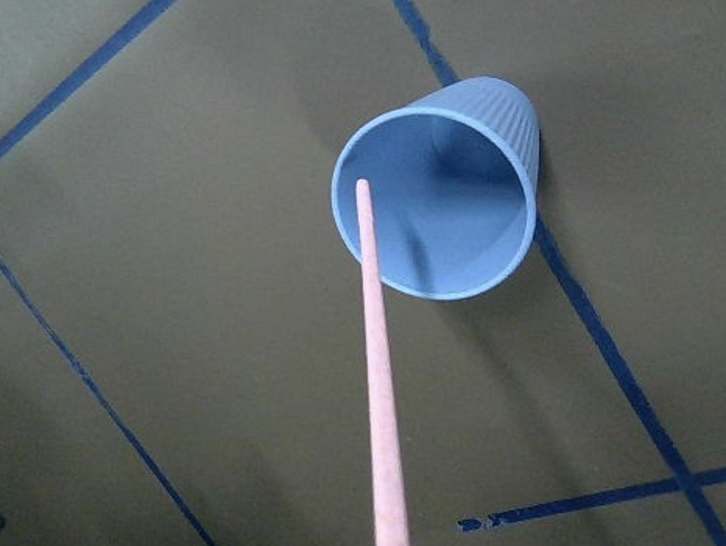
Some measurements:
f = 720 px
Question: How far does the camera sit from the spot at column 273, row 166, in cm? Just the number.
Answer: 43.1

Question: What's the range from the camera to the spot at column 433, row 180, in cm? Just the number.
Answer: 36.6

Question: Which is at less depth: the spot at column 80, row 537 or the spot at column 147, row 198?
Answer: spot at column 147, row 198

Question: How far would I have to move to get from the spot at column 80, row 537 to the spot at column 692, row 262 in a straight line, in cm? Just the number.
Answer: 62.3

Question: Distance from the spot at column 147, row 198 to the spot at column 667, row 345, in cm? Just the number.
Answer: 33.2

